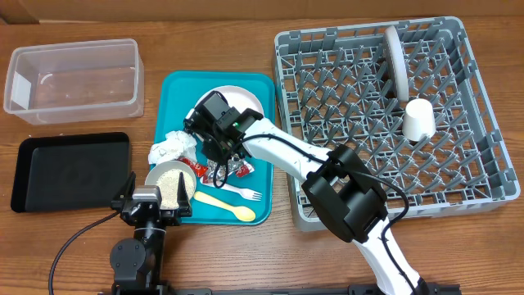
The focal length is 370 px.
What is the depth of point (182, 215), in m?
0.746
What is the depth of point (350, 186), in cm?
57.4
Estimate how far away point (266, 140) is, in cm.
62.9
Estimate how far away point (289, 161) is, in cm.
58.1
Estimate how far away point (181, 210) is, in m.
0.717
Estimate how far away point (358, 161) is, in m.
0.541
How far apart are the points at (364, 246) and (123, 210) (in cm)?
43.1
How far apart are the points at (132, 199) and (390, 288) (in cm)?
51.7
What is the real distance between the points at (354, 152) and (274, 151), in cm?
13.1
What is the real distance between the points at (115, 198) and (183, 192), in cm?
12.6
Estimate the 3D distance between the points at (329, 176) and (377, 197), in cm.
7.8
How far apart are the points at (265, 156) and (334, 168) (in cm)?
13.7
